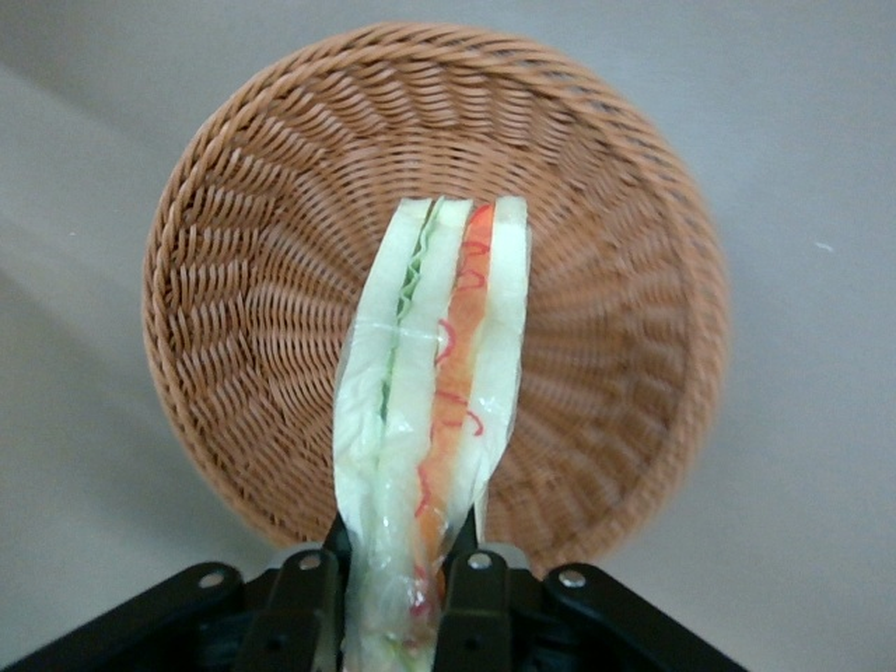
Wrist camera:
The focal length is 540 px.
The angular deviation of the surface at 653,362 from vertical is 31°.
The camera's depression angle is 74°.
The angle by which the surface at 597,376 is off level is 11°.
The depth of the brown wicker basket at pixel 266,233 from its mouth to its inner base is 4.4 centimetres.
